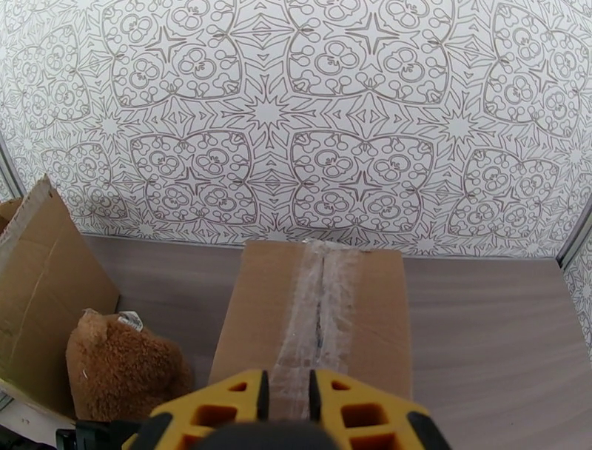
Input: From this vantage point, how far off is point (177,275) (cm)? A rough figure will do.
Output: The camera is 45cm from point (177,275).
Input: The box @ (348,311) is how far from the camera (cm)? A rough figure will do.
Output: Around 22cm.
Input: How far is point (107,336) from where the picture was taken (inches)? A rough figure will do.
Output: The camera is 9in from point (107,336).
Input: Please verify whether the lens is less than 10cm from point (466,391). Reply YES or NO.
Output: NO
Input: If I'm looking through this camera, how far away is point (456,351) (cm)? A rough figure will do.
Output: Looks like 34cm.
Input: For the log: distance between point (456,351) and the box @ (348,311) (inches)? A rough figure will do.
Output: Just about 9in.
